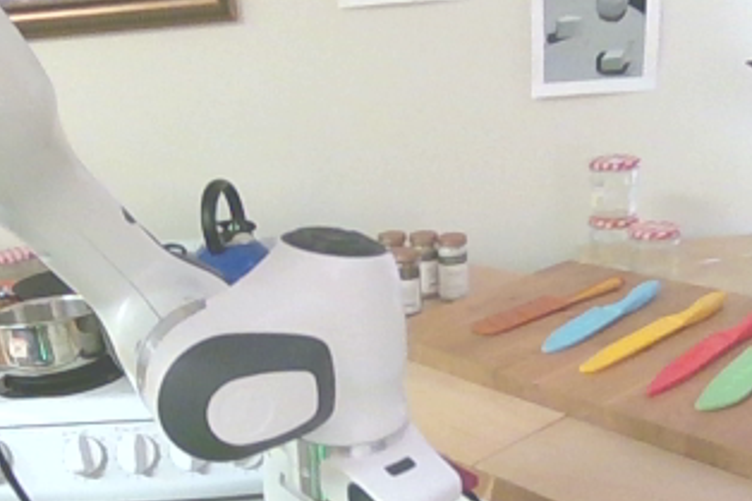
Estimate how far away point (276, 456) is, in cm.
73.1
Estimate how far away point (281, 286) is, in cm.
57.4
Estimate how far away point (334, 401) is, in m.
0.59
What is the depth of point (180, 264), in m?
0.65
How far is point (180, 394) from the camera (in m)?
0.55
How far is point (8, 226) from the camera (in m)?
0.57
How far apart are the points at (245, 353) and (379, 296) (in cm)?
9.6
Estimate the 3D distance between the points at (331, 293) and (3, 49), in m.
0.23
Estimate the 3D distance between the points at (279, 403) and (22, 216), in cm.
19.1
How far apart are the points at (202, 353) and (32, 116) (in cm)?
15.9
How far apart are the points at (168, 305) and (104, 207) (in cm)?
7.5
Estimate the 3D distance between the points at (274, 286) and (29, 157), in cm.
16.1
